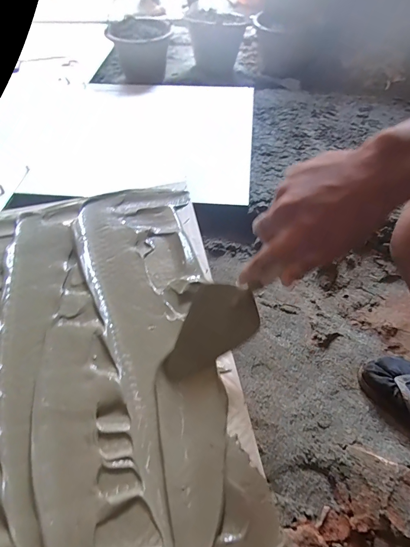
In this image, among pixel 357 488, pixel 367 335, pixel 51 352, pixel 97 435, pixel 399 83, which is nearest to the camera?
pixel 97 435

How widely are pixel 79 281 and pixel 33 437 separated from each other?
21.9 centimetres

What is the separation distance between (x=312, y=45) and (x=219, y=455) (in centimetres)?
142.9

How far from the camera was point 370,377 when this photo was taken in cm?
58.8

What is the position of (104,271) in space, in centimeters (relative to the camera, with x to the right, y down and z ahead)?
(-15.7, -0.2, 51.3)

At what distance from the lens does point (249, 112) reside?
45.98 inches

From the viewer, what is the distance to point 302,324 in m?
0.664

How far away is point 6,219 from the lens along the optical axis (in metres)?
0.596

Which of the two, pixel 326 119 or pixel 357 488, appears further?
pixel 326 119

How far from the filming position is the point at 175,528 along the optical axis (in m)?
0.319

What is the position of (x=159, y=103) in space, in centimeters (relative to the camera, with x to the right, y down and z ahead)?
(-15.8, -58.7, 113.5)

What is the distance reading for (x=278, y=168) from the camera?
0.865m

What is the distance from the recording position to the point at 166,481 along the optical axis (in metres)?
0.345

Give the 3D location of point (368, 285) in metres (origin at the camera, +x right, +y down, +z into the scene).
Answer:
(0.360, 0.027, 0.726)

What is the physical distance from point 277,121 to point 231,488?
978 mm

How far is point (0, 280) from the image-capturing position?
20.21 inches

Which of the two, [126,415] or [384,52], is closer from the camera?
[126,415]

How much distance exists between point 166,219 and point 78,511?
0.421 m

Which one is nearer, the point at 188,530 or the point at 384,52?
the point at 188,530

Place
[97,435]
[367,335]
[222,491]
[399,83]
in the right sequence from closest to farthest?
[222,491] < [97,435] < [367,335] < [399,83]

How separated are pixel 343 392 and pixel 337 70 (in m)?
1.252

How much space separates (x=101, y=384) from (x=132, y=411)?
5.2cm

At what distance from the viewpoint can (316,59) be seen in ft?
4.227
